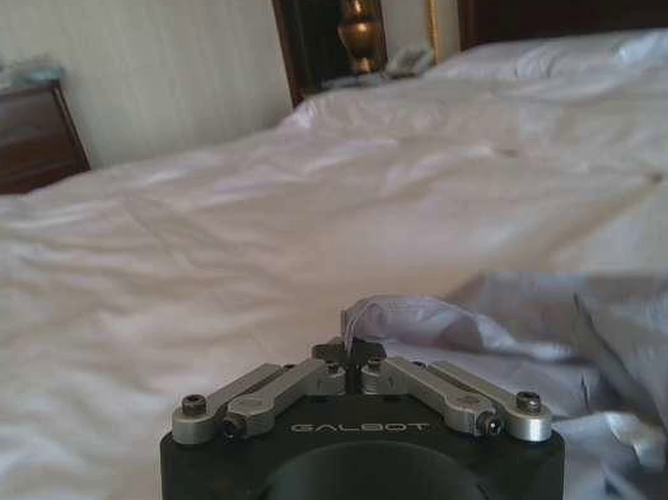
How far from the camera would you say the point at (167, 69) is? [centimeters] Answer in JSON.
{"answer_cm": 326.1}
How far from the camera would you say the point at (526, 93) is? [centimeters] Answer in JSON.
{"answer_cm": 109.1}
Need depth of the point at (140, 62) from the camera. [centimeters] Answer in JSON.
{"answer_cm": 315.6}
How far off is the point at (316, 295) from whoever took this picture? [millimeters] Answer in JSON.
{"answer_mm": 586}
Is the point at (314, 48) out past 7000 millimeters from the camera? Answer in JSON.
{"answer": false}
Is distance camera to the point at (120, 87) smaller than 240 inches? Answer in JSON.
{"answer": true}
